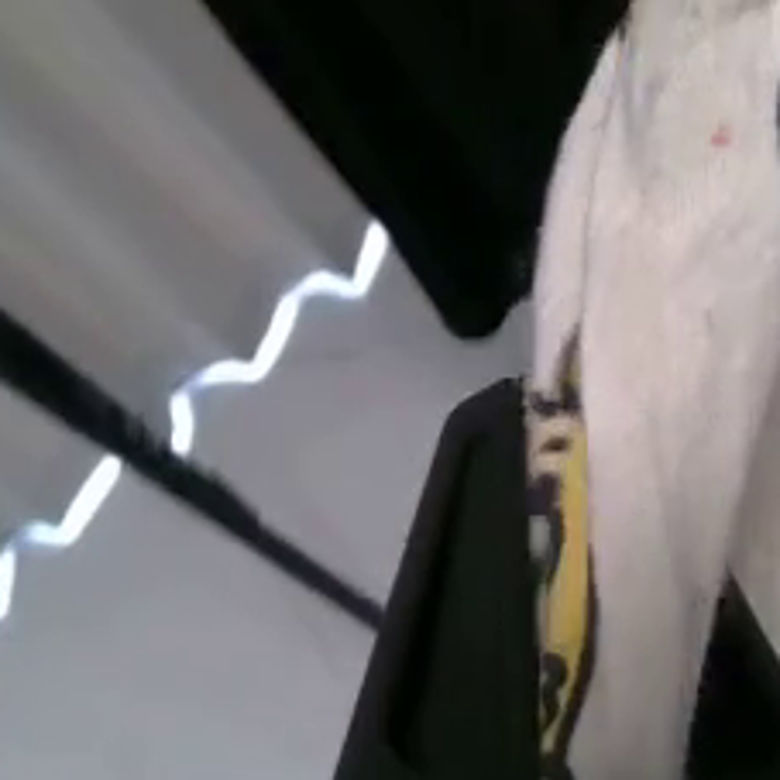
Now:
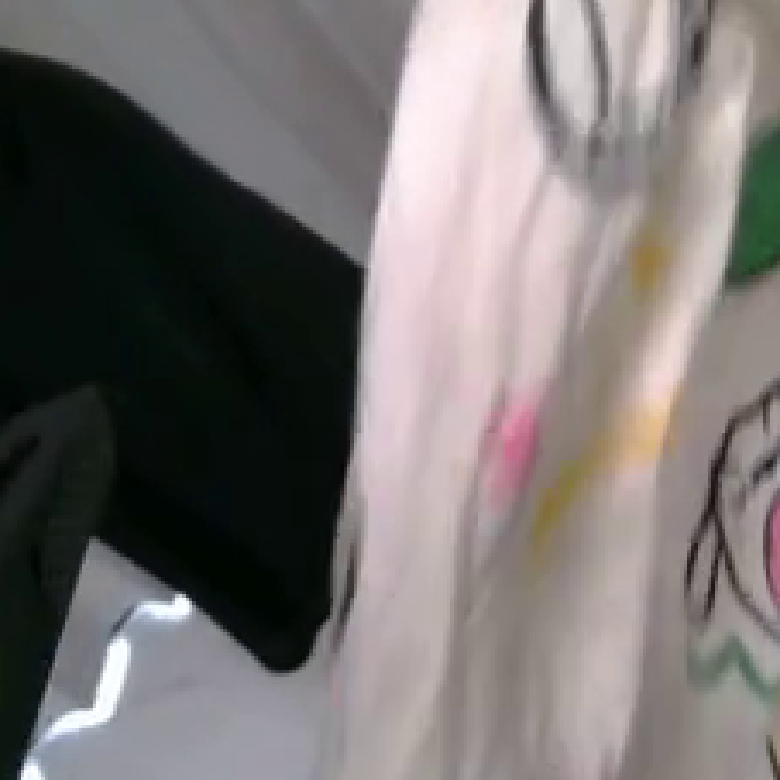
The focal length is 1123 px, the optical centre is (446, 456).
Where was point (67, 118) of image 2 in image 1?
out of view
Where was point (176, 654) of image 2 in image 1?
[339, 327]
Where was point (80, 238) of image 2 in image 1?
out of view
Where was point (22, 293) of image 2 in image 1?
out of view
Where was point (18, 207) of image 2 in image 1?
out of view
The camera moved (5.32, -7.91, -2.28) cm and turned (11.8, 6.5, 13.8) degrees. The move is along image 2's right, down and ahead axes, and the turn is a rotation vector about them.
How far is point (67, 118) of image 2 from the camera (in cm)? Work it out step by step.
In image 1: out of view, so can't triangulate
Estimated depth: about 51.9 cm
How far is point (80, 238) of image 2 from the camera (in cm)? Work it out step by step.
In image 1: out of view, so can't triangulate
Estimated depth: about 59.7 cm
